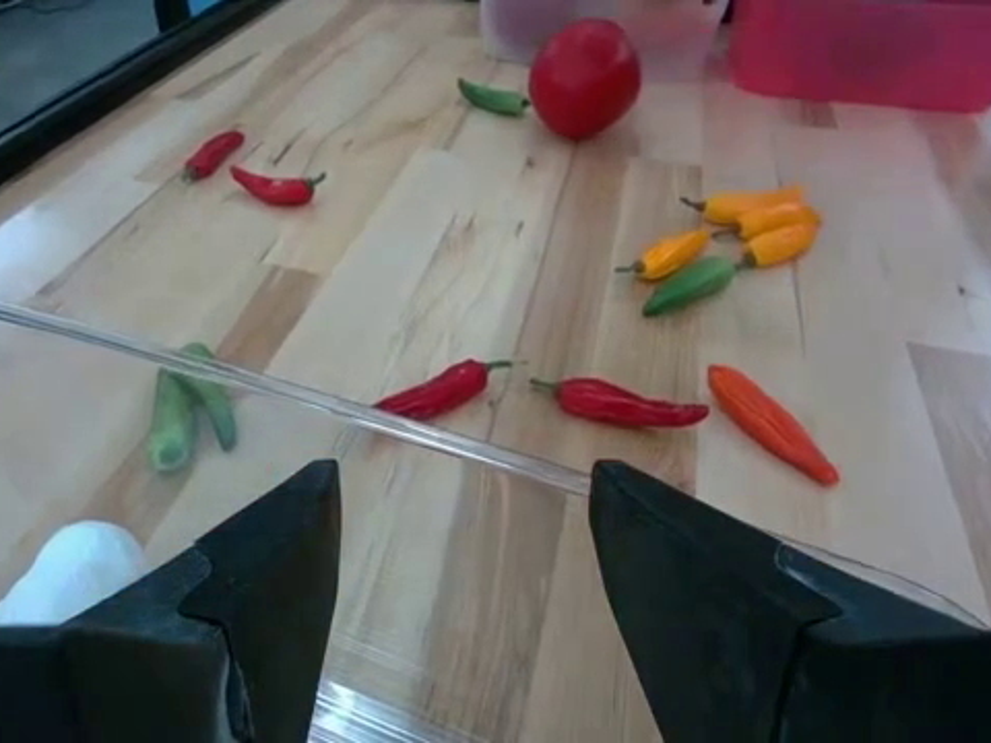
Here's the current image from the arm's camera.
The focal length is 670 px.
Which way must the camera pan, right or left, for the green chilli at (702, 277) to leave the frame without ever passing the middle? left
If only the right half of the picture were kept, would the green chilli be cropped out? no
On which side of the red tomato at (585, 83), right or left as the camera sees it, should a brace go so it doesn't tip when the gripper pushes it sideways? right
